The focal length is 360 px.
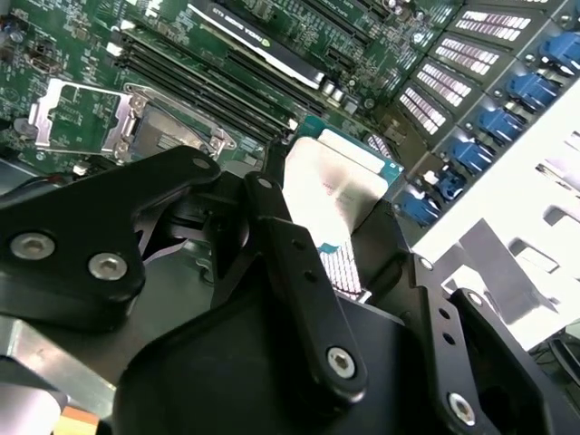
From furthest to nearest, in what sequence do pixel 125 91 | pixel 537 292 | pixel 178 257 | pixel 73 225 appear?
pixel 178 257 → pixel 125 91 → pixel 537 292 → pixel 73 225

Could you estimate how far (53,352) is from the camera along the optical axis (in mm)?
60

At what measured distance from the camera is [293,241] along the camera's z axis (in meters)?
0.090

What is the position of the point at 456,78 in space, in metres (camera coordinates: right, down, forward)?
(0.102, -0.084, 0.218)

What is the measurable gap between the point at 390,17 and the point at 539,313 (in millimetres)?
236

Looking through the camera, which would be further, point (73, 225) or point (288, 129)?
point (288, 129)

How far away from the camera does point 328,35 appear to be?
26.8 centimetres

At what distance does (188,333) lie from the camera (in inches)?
2.53

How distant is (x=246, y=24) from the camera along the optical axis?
203 millimetres

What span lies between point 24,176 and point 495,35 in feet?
1.269

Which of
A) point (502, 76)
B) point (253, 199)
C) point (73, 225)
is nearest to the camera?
point (73, 225)

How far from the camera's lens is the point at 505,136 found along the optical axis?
17.6cm

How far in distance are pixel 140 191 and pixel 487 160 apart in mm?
169

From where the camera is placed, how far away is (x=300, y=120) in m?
0.302

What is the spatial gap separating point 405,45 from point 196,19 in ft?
0.520

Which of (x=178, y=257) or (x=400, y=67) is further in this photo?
(x=178, y=257)

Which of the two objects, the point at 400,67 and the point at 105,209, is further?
the point at 400,67

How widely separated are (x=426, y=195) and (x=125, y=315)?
0.599 ft

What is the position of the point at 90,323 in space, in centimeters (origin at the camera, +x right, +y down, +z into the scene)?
(-3.5, 1.9, 6.2)

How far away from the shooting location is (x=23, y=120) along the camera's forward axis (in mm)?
303

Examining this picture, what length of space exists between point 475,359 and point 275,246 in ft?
0.218

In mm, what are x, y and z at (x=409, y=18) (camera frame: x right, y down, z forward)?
(88, -144, 260)

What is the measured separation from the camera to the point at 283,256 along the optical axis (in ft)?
0.271
